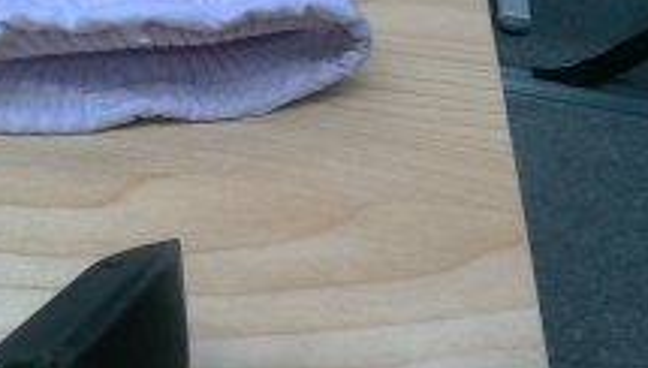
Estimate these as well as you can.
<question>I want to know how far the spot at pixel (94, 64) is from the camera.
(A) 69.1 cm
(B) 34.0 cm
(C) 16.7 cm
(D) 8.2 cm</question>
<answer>(C) 16.7 cm</answer>
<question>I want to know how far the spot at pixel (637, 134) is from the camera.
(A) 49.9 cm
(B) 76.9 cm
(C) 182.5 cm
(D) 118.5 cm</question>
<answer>(D) 118.5 cm</answer>
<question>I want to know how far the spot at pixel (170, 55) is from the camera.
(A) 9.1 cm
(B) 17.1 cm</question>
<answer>(B) 17.1 cm</answer>
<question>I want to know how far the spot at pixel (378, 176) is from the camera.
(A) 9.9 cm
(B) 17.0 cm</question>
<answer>(B) 17.0 cm</answer>
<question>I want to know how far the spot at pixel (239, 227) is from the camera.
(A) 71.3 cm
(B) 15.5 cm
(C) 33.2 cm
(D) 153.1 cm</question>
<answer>(B) 15.5 cm</answer>
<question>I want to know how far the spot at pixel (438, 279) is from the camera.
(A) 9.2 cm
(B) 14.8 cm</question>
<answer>(B) 14.8 cm</answer>
